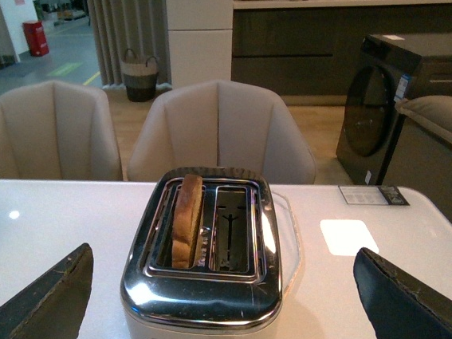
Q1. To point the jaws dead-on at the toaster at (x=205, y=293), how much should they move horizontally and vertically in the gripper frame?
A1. 0.1 centimeters left / 14.5 centimeters down

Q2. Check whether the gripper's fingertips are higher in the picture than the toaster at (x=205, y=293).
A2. yes

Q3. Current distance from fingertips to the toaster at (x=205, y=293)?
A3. 18.2 centimeters

